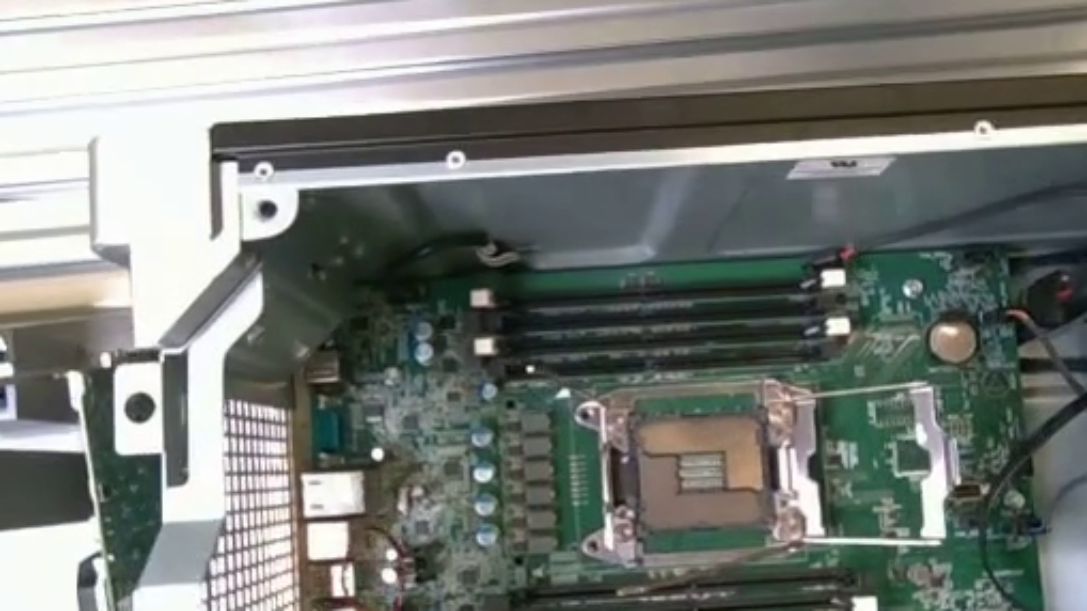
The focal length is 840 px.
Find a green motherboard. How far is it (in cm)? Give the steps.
Pixel: (765, 443)
Endpoints: (358, 573), (977, 548)
Apparent size = √((977 - 358)² + (573 - 548)²) = 620 px
Actual size ≈ 26.7 cm
Distance from the camera = focal length × actual size / apparent size = 840 × 26.7 / 620 = 36.2 cm
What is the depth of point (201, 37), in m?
0.393
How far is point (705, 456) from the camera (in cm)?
36.3
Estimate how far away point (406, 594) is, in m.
0.360
